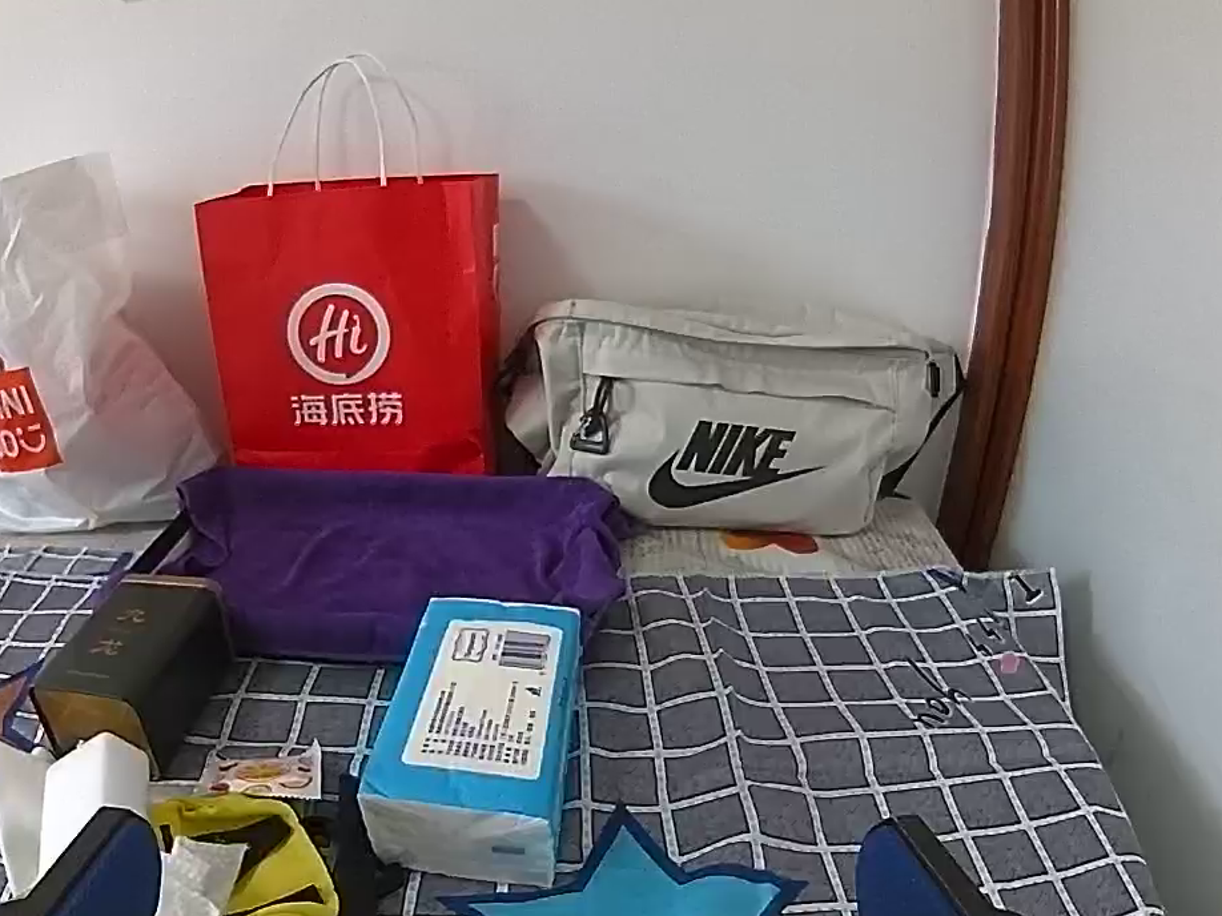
If this photo were printed on thin paper and viewed from the printed side, on which side would the purple towel @ <326, 567> be: right or left? Answer: Left.
Which vertical edge of the picture, right or left, is furthest from the purple towel @ <326, 567>? Answer: Right.
